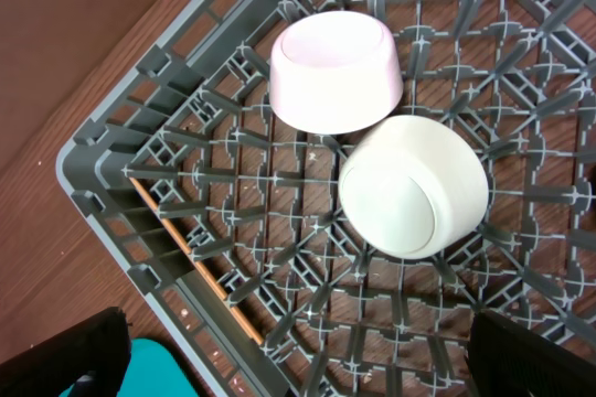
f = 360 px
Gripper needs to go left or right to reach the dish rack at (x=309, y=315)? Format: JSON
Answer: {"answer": "right"}
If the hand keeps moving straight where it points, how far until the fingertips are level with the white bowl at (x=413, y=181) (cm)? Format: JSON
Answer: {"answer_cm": 15.9}
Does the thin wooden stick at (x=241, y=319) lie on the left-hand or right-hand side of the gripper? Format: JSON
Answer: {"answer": "left"}
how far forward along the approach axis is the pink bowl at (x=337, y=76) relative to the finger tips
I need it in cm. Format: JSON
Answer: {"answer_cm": 20.5}
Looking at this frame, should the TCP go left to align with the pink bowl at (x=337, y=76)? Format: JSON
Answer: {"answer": false}
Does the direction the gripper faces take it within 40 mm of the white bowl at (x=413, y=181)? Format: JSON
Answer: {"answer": false}
